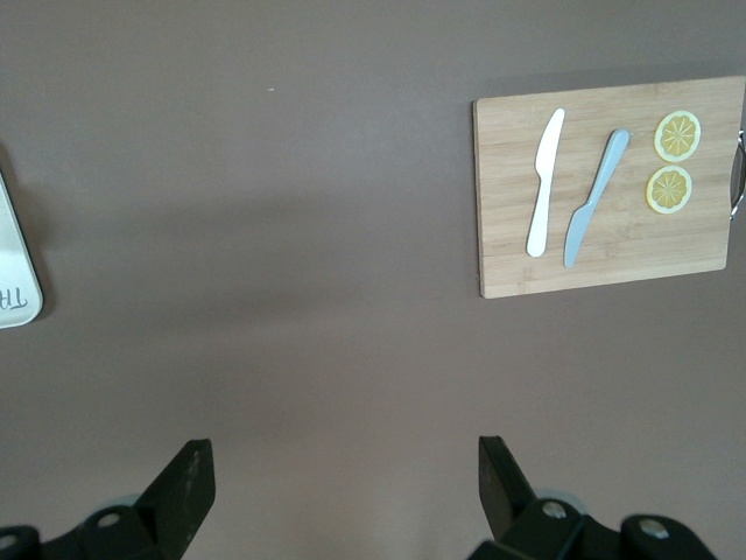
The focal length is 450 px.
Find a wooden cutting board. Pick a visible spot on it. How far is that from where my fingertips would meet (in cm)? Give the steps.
Where the fingertips would meet: pixel (345, 446), depth: about 16.4 cm
Wooden cutting board: pixel (606, 251), depth: about 56.6 cm
Ahead = object depth - fingertip depth = 56.6 - 16.4 = 40.2 cm
Right of the fingertips: about 30.2 cm
Down from the fingertips: about -9.8 cm
Straight-line distance = sqrt(ahead^2 + right^2 + down^2) = sqrt(40.2^2 + 30.2^2 + (-9.8)^2) = 51.2 cm
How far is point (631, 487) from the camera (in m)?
0.678
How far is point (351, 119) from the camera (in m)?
0.515
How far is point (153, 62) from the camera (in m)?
0.482
